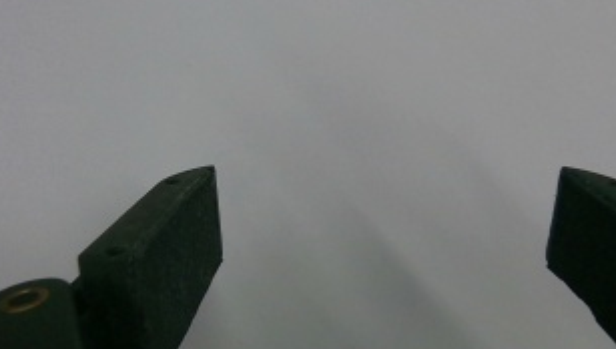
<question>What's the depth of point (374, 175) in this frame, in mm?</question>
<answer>The depth is 146 mm.</answer>
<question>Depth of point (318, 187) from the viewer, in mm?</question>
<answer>I'd say 139 mm.</answer>
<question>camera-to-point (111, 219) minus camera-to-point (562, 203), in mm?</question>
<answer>Point (111, 219) sits 30 mm further back.</answer>
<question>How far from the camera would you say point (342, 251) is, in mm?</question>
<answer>131 mm, roughly.</answer>
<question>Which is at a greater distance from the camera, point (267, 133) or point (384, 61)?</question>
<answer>Point (384, 61) lies farther out.</answer>
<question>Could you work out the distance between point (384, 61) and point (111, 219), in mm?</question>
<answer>Close to 113 mm.</answer>
